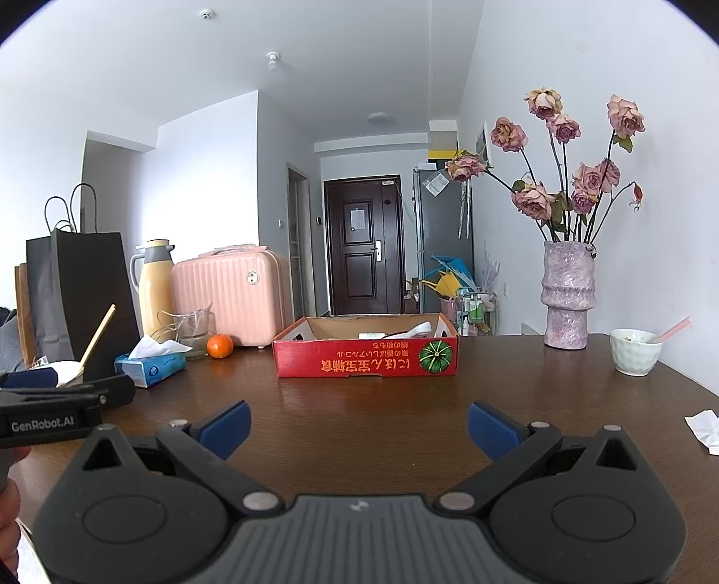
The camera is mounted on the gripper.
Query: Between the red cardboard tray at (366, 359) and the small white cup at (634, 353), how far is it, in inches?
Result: 18.9 inches
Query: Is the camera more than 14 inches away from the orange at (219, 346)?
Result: yes
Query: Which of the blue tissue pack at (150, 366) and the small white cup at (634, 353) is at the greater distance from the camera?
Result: the blue tissue pack
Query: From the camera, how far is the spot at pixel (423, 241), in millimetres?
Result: 3125 millimetres
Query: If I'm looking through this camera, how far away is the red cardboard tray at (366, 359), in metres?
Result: 0.561 metres
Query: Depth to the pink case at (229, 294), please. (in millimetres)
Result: 749 millimetres
